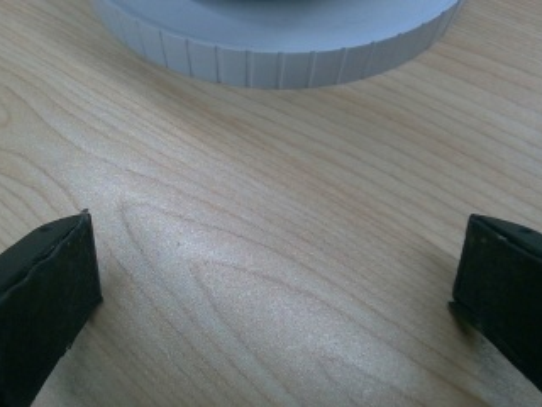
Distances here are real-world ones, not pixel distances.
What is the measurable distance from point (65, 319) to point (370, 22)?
0.124 m

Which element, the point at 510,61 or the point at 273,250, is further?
the point at 510,61

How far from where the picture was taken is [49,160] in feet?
0.360

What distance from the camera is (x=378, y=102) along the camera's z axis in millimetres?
127

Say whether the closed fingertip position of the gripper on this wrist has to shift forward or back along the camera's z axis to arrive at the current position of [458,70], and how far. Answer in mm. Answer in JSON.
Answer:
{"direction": "forward", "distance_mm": 24}

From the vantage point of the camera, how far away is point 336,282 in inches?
3.87

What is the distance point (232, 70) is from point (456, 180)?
78 mm

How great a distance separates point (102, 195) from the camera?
0.345 feet

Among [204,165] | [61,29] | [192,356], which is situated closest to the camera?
[192,356]

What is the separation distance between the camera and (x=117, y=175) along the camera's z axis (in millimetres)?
109

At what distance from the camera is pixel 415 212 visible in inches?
4.29

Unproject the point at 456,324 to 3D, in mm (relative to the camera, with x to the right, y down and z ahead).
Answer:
(46, 30, 95)

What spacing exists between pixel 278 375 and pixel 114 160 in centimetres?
7.8

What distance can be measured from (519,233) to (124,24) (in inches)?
5.11

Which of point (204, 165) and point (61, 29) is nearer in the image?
point (204, 165)

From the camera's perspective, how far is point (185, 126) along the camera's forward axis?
0.118 metres

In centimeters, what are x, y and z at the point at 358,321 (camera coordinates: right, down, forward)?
(2.2, 3.0, 9.4)

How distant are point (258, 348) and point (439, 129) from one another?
89 millimetres

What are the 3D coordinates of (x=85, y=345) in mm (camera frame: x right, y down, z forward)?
(-46, 35, 87)

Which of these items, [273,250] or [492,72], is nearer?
[273,250]

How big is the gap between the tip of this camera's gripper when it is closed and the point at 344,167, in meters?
0.028

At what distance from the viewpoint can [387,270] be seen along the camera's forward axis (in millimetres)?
101

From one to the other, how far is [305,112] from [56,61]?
9.2 centimetres

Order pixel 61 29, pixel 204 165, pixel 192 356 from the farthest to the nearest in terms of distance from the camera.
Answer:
pixel 61 29
pixel 204 165
pixel 192 356

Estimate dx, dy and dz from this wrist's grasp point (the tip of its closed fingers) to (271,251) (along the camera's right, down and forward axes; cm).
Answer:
(0.0, 0.7, -1.2)

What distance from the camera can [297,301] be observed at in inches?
3.76

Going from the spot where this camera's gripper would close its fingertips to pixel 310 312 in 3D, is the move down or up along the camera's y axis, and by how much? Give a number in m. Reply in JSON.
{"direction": "down", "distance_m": 0.021}
